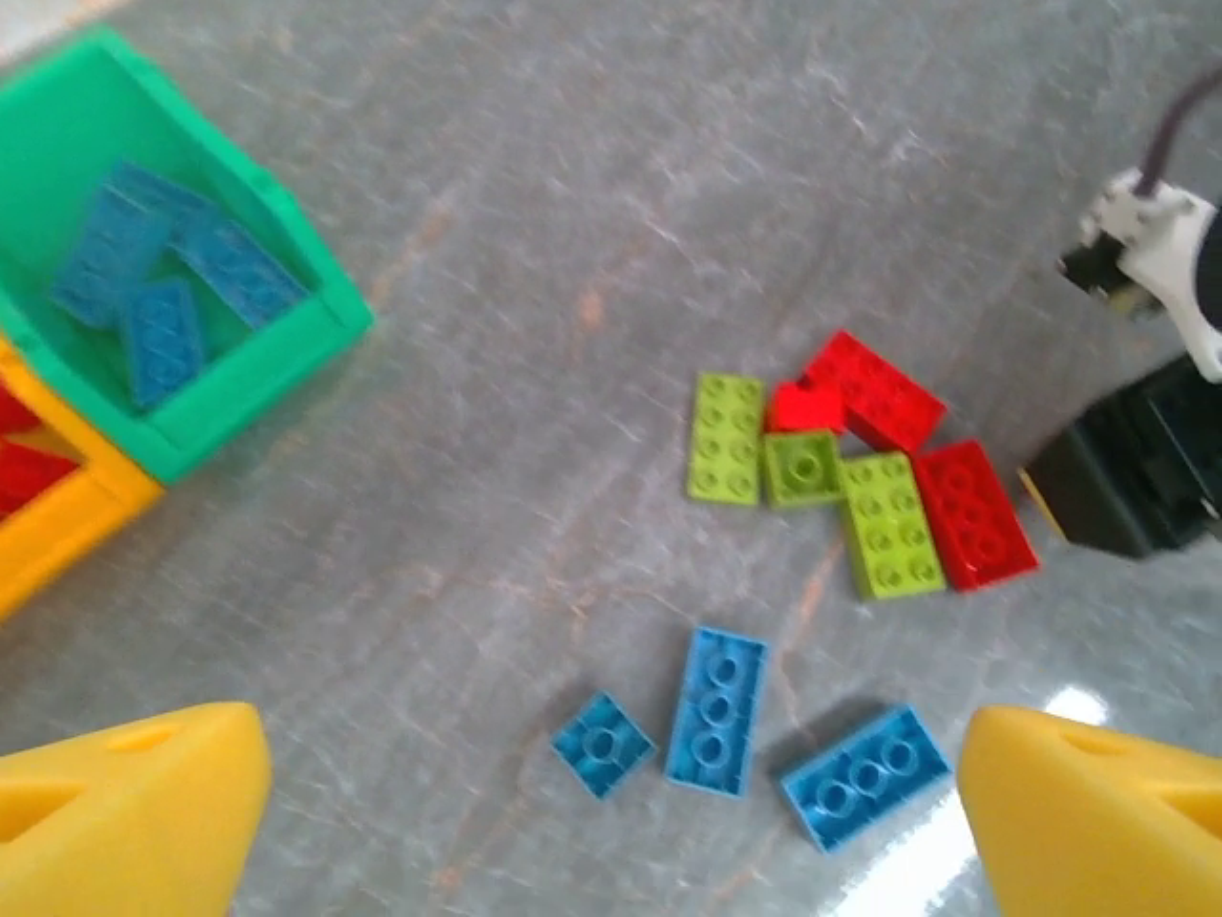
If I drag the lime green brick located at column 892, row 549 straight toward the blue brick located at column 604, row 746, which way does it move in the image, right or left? Left
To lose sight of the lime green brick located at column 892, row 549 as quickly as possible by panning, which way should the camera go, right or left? Left
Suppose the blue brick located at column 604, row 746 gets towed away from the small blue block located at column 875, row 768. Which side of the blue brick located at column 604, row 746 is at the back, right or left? Right
